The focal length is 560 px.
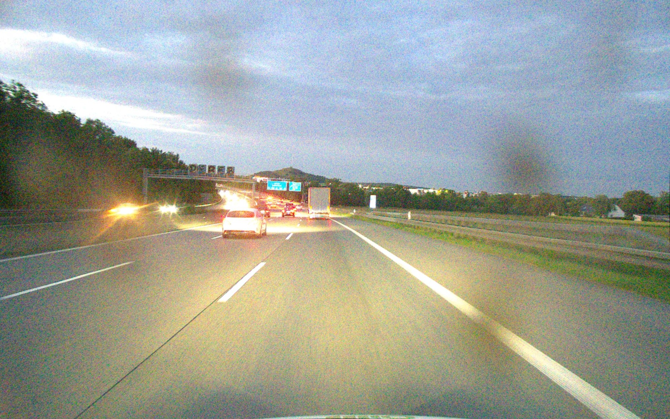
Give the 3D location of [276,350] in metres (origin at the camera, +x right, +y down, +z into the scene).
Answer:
(-0.68, 1.47, 6.06)

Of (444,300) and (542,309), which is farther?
(444,300)

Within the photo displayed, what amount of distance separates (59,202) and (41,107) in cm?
1225

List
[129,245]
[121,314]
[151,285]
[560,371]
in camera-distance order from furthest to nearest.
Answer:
1. [129,245]
2. [151,285]
3. [121,314]
4. [560,371]

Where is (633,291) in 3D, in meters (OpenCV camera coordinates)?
(5.54, 1.54, 10.67)

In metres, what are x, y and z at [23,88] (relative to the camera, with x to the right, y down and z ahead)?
(-40.68, -14.34, 72.24)

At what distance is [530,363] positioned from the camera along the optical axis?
5622mm

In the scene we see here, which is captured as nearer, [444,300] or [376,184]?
[444,300]

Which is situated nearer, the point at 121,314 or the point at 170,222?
the point at 121,314

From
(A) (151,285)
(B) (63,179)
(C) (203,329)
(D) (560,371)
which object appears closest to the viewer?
(D) (560,371)

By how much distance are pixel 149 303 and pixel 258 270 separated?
4.89m

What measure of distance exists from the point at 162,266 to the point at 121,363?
356 inches

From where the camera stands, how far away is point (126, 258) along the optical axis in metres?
16.4

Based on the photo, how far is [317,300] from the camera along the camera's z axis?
9.23 meters

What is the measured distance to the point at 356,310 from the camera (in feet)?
27.8

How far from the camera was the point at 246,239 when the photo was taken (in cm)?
2581

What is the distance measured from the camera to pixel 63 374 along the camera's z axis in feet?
16.8

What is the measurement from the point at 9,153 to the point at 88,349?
63.2m

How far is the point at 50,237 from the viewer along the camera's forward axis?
19.4 m

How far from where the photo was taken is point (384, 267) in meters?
14.6

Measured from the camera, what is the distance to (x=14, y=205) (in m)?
63.0

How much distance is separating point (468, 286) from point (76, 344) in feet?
23.9

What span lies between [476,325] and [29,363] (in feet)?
16.9
